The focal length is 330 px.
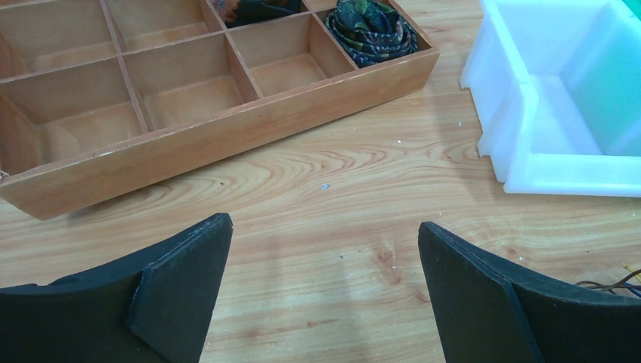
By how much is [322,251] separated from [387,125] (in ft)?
0.46

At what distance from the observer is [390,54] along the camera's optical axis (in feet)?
0.94

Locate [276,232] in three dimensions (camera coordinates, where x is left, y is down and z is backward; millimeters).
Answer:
(38, 36, -248)

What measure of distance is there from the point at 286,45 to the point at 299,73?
0.03 m

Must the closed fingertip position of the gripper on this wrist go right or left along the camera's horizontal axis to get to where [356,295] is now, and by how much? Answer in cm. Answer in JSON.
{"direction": "right", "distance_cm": 2.1}

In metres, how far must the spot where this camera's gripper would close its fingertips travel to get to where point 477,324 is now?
0.07

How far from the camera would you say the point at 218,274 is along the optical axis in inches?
5.26

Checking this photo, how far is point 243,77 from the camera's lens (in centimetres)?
26.8

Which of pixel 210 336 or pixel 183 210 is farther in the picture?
pixel 183 210

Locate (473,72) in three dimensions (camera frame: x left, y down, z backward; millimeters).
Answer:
(-144, -110, -316)

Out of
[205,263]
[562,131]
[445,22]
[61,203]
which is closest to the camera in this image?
[205,263]

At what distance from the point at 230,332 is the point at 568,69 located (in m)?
0.40

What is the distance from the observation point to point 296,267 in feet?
0.76

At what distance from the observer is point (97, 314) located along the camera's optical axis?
64 mm

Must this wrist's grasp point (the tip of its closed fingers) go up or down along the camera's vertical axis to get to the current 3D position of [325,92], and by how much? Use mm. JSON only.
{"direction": "up", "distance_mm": 93}

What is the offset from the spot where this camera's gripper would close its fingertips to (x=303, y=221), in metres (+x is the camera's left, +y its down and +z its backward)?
(0.017, 0.010, -0.103)

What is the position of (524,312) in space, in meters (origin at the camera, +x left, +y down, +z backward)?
(-0.043, 0.028, -0.070)

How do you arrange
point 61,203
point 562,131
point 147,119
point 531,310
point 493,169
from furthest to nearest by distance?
1. point 562,131
2. point 493,169
3. point 147,119
4. point 61,203
5. point 531,310

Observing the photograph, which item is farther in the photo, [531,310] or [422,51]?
[422,51]

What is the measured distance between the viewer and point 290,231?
0.25 metres

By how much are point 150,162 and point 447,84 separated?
0.29 meters

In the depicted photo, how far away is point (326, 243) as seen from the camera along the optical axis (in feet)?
0.80

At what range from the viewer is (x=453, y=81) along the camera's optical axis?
0.34m

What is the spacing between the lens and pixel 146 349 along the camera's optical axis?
8.2 cm

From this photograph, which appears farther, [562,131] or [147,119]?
[562,131]

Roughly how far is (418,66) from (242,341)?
26.6 centimetres

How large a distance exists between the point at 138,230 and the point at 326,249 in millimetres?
147
